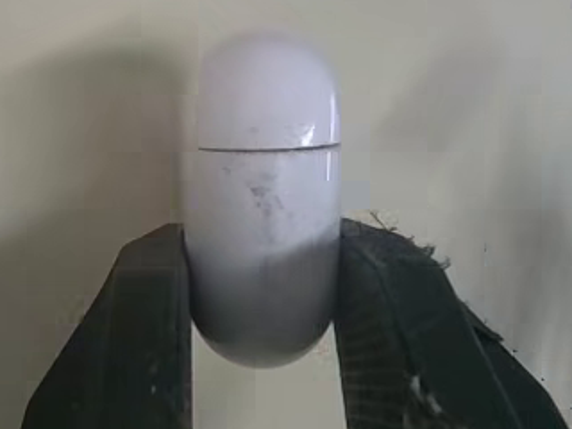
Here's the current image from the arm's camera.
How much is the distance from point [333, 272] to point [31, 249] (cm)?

4.2 cm.

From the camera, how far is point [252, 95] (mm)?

81 mm.

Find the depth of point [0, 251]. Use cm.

9.0 cm.

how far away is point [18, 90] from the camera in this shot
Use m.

0.095 m.

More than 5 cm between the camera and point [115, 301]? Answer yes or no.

Yes.

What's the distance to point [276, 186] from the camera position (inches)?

3.2 in.

